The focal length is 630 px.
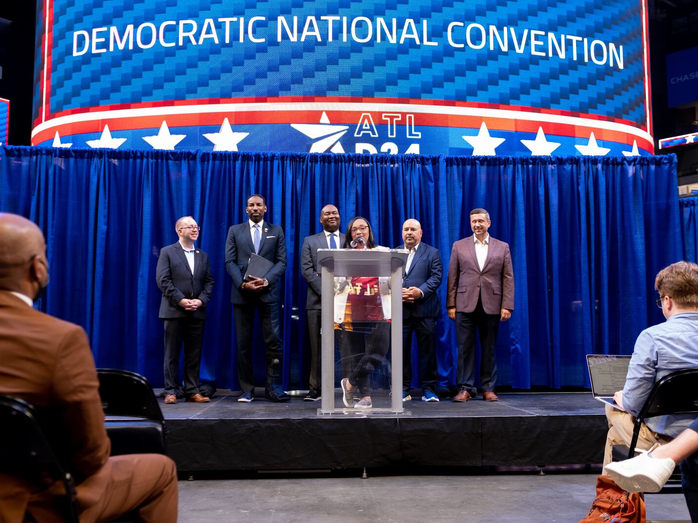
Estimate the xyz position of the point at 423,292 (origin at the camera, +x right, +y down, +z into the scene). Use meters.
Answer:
(0.61, 0.26, 5.15)

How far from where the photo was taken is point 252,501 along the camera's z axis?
3.32 m

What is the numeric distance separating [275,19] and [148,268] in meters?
3.00

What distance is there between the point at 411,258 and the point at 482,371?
1108 mm

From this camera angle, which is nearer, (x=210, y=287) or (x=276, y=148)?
(x=210, y=287)

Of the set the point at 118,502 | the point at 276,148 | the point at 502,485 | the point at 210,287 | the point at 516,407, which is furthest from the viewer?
the point at 276,148

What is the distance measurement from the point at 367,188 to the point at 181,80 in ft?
7.75

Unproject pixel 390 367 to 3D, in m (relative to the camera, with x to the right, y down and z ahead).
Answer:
(0.27, 0.70, 4.13)

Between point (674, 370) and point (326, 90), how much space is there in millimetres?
5046

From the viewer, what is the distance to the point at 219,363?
5920mm

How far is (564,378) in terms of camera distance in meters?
6.01

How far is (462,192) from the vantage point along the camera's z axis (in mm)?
6276

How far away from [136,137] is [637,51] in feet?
19.6

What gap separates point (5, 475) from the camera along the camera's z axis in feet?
4.76

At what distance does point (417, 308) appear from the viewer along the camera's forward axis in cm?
525

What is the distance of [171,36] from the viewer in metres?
6.77

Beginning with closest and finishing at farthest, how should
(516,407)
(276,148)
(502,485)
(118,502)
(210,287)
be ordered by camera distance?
1. (118,502)
2. (502,485)
3. (516,407)
4. (210,287)
5. (276,148)

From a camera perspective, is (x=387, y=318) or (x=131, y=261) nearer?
(x=387, y=318)

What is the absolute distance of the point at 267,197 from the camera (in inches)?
242

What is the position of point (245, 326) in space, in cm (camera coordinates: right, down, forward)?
(-85, 54, 524)

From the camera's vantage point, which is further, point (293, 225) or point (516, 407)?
point (293, 225)

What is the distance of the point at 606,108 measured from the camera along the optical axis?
7.20 metres

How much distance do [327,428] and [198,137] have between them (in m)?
3.86
